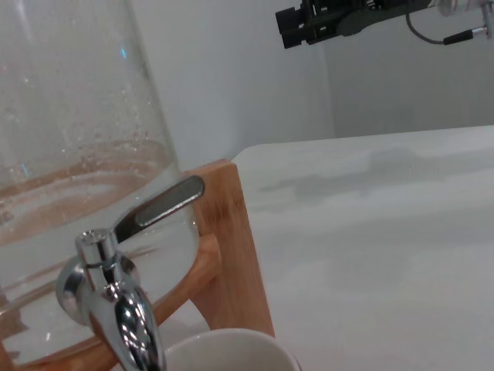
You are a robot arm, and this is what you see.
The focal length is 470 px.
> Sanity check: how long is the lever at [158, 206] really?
About 40mm.
